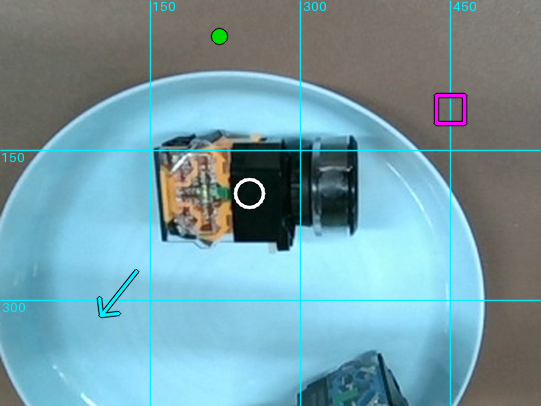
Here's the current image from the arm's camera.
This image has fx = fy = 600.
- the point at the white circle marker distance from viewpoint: 0.201 m
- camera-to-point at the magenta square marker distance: 0.218 m
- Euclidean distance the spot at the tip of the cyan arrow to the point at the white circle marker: 0.091 m
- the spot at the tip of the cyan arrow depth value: 0.247 m
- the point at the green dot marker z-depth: 0.217 m
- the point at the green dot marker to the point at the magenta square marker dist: 0.087 m
